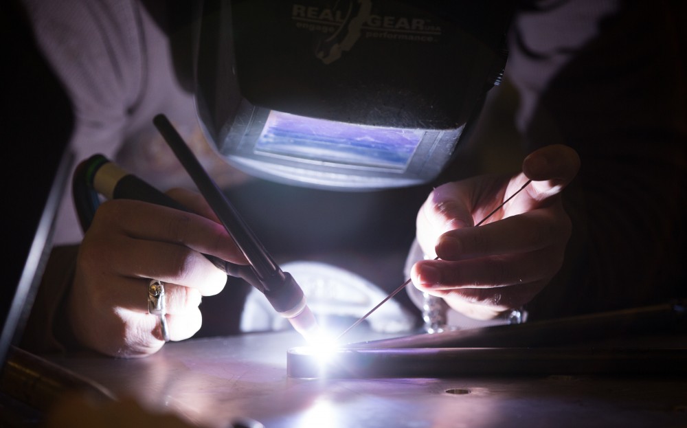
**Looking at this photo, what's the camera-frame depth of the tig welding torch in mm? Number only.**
470

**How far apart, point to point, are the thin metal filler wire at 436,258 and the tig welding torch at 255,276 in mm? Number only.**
115

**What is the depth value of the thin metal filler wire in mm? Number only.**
491

